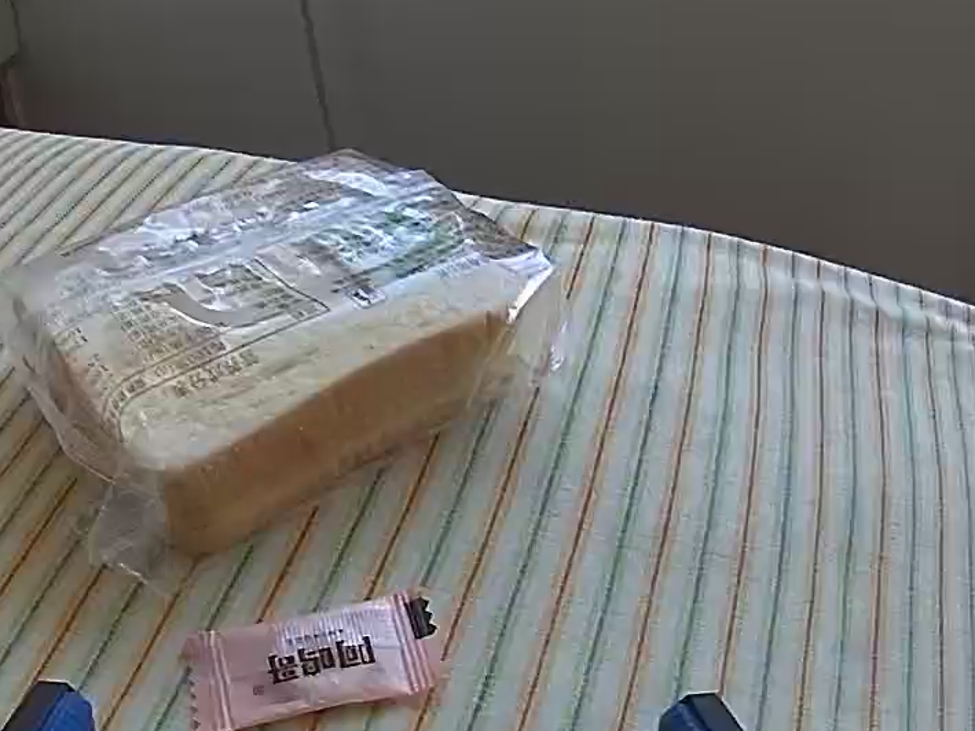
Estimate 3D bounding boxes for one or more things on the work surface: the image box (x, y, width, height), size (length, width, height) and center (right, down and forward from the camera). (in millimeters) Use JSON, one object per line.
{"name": "plastic-wrapped bread loaf", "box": [0, 154, 558, 412], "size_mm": [109, 77, 39], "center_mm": [-49, -9, 191]}

